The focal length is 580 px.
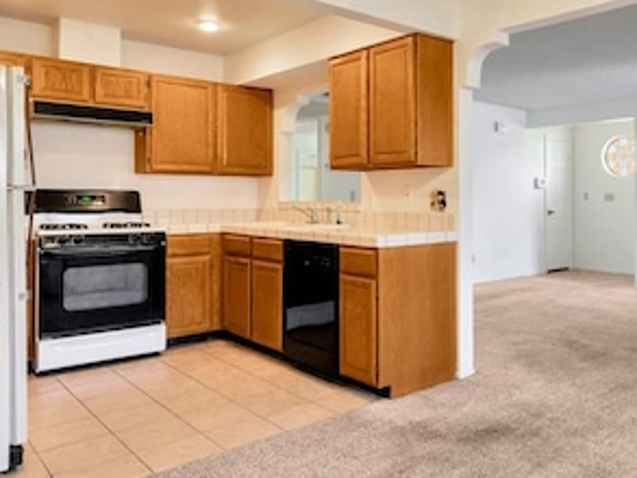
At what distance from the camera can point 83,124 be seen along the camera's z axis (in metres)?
5.01

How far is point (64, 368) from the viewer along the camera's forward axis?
13.9 ft

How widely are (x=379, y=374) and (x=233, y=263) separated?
6.25 ft

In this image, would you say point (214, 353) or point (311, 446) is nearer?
point (311, 446)

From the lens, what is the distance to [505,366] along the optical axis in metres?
3.77

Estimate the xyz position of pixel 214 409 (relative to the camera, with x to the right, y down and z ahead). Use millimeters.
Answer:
(-512, 910, 3292)

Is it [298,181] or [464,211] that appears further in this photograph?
[298,181]

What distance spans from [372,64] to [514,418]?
235cm

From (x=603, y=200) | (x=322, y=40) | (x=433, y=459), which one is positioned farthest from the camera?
(x=603, y=200)

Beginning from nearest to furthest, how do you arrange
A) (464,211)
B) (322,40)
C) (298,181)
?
(464,211) → (322,40) → (298,181)

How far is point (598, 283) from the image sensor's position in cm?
722

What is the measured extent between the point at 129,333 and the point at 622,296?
5138 mm

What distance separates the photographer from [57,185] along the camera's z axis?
4.96 metres

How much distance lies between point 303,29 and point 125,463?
3206 millimetres

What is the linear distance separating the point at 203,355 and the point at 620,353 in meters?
3.07

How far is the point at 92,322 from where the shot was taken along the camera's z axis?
4286 mm

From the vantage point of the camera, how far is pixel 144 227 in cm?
462

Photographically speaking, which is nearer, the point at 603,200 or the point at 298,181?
the point at 298,181

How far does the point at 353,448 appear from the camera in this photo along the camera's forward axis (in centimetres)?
262

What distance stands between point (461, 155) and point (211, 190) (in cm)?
276

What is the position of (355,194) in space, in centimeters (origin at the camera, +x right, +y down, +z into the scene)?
(36, -39, 501)

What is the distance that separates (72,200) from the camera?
487 centimetres

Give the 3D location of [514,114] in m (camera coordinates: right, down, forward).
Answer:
(2.83, -1.80, 7.89)
